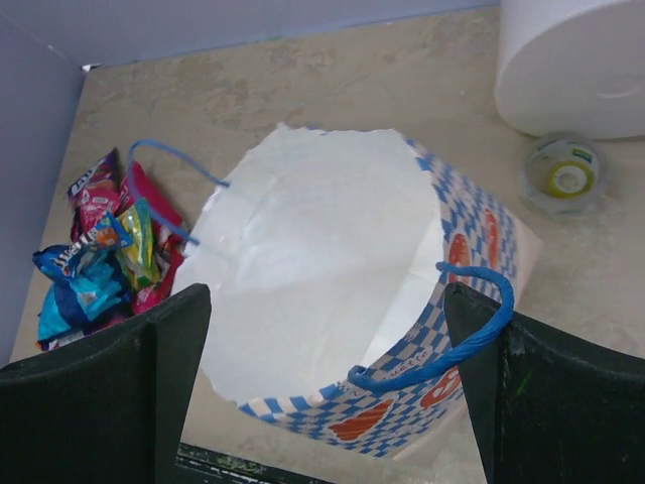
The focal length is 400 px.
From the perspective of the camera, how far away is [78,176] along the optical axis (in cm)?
82.1

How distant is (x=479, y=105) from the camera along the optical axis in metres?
0.56

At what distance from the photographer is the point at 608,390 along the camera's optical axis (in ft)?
0.20

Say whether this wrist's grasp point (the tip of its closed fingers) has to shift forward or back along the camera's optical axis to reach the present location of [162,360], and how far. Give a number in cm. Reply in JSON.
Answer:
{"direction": "back", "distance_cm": 4.3}

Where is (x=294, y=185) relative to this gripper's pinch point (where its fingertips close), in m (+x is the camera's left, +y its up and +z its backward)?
(0.028, 0.069, -0.187)

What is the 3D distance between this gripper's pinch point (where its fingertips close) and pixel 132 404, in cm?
7.7

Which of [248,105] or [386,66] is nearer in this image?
[386,66]

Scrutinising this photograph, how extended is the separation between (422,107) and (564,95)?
21.8cm

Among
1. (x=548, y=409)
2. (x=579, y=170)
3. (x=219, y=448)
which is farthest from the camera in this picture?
(x=219, y=448)

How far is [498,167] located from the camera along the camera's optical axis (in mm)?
537

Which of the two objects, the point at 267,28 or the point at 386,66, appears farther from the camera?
the point at 267,28

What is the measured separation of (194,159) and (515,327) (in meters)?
0.71

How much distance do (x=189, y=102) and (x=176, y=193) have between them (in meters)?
0.19

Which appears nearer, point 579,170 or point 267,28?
point 579,170

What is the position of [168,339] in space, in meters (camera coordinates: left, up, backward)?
(0.045, -0.026, -0.110)

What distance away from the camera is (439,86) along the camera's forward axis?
1.945 feet

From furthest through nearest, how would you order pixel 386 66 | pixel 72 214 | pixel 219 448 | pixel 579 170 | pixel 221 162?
pixel 72 214 > pixel 221 162 > pixel 386 66 > pixel 219 448 > pixel 579 170

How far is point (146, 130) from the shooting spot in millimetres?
782

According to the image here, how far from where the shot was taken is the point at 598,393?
6.5 cm

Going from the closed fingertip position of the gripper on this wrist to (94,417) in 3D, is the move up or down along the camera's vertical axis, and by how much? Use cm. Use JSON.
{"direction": "down", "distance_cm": 1.7}

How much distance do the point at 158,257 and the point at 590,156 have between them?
2.004 ft

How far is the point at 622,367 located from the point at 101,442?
100 millimetres

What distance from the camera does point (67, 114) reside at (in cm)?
87.5

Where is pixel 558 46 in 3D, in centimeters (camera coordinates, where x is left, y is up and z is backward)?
(-20.4, 17.8, -34.8)

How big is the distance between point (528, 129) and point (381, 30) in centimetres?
31.0

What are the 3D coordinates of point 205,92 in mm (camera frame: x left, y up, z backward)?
(237, 296, -752)

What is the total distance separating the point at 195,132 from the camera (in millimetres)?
737
